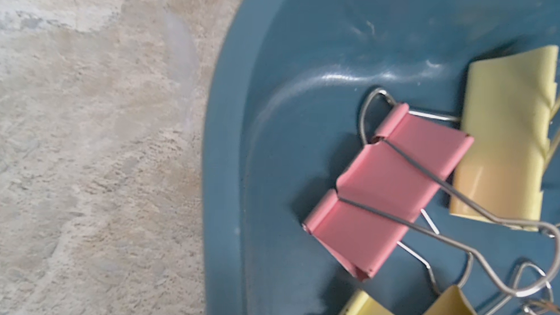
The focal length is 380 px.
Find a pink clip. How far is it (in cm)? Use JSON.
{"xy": [382, 180], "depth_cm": 12.1}
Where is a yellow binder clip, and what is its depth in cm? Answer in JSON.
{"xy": [510, 103], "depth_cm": 12.1}
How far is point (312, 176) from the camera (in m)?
0.123
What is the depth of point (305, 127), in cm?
12.4
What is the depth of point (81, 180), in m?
0.111
